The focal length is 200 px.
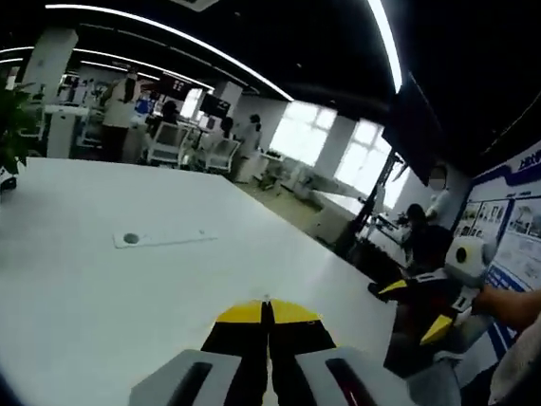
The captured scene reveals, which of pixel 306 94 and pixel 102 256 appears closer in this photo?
pixel 102 256

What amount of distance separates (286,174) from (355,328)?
15.886 ft

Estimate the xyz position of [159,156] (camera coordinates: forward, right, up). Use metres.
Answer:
(2.322, -1.456, 0.628)

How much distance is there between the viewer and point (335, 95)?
158.25 inches

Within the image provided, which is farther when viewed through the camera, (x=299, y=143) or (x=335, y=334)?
(x=299, y=143)

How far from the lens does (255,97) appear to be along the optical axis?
20.372 feet

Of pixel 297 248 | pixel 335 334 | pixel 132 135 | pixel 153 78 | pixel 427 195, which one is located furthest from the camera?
pixel 153 78

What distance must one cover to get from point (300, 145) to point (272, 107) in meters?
1.633

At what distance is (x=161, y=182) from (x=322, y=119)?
528.2 cm

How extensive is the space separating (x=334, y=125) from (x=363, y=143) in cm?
93.7

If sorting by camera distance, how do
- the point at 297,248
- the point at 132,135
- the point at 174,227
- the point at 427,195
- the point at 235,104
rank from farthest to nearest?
the point at 235,104 → the point at 427,195 → the point at 132,135 → the point at 297,248 → the point at 174,227

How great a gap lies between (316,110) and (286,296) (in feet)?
18.857

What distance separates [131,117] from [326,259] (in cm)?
264.2

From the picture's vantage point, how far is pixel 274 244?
2.274ft

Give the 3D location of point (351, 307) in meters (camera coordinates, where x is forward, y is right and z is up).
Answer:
(0.489, 0.236, -0.301)

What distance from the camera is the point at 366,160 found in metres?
4.560

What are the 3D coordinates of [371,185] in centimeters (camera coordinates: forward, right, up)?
(448.5, 247.8, 44.0)

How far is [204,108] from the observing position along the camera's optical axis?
320.5 cm

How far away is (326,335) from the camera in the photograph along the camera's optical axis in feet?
0.208

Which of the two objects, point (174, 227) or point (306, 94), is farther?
point (306, 94)

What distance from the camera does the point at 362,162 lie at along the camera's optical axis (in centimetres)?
461.8

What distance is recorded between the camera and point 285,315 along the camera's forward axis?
85 mm

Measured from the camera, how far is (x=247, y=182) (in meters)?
4.716
